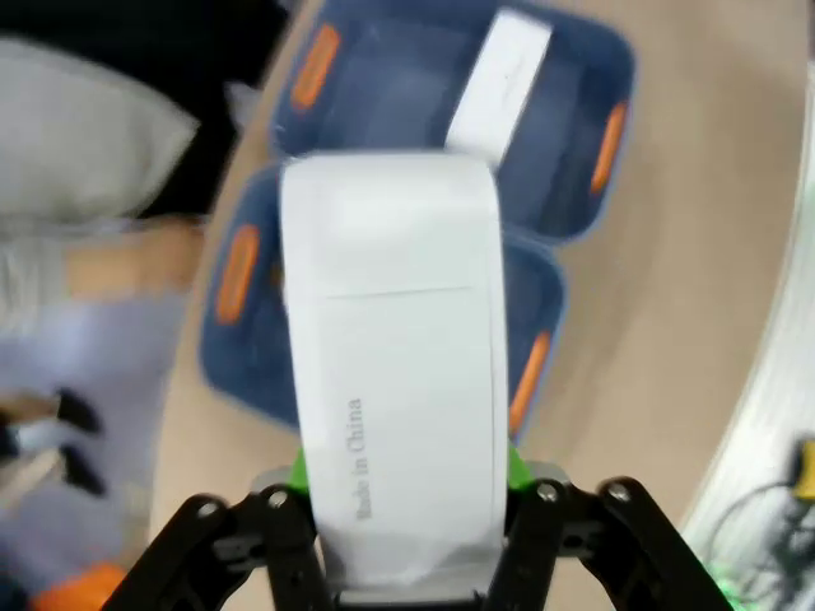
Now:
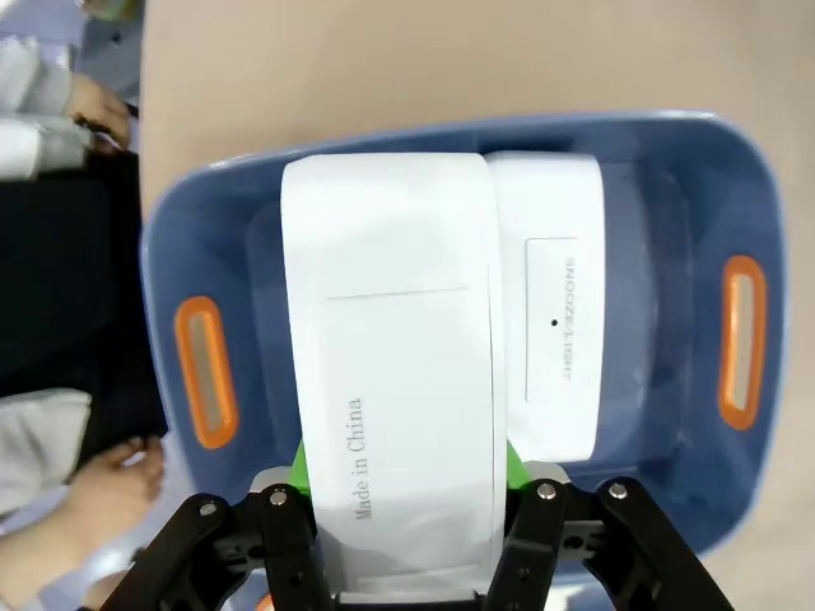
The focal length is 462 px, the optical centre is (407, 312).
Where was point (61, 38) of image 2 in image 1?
out of view
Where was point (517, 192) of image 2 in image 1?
[508, 31]
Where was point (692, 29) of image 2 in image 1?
[648, 34]
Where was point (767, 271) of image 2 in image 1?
[624, 105]
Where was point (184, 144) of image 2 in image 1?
out of view
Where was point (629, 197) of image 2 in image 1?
[572, 89]
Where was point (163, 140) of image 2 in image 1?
out of view
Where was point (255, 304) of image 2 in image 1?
[345, 71]
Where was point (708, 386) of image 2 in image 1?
[588, 190]
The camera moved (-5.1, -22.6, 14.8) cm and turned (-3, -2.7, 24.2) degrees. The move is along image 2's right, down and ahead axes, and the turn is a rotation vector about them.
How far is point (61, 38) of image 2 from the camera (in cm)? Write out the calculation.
Same point in image 1: out of view, so can't triangulate
Depth ≈ 119.0 cm
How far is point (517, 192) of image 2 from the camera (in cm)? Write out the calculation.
Same point in image 1: (508, 31)
Lens distortion: too large to triangulate
Depth ≈ 17.1 cm
